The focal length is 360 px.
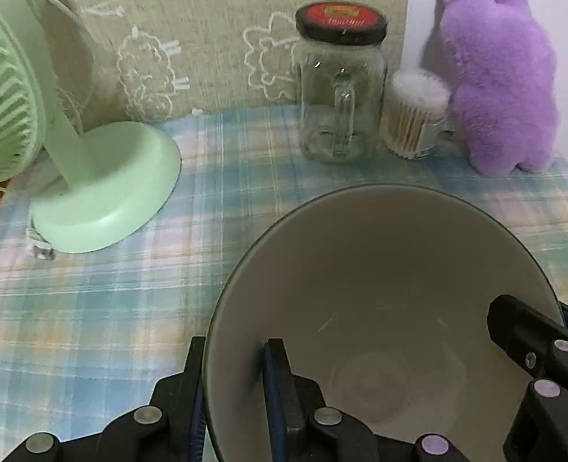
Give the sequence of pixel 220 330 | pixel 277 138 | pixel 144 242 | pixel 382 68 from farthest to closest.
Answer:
pixel 277 138 → pixel 144 242 → pixel 382 68 → pixel 220 330

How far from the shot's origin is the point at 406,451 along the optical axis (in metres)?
0.068

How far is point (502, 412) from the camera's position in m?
0.108

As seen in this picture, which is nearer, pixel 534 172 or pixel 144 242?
pixel 144 242

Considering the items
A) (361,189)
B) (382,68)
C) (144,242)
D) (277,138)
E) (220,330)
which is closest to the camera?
(220,330)

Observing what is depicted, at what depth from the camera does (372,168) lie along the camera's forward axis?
13.06 inches

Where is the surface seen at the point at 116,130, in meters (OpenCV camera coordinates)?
(-0.183, -0.116, 0.355)

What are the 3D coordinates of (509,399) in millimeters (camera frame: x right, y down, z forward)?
(93, 63, 108)

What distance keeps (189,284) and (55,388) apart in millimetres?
141

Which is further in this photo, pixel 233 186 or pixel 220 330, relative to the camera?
pixel 233 186

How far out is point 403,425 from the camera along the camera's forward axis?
0.443ft

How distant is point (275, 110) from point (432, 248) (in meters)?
0.299

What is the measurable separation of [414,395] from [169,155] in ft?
0.989

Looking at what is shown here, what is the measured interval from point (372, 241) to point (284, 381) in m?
0.066

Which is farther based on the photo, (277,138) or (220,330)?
(277,138)

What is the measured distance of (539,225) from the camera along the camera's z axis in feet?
0.949

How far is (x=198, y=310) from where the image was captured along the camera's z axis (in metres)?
0.256

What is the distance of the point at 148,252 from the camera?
28.7cm

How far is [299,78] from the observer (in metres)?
0.270

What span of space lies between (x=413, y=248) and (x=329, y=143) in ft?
0.612

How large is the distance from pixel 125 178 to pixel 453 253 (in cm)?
28.8

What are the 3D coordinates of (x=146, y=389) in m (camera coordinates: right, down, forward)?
(-0.096, 0.113, 0.221)

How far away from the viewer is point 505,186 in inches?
12.52
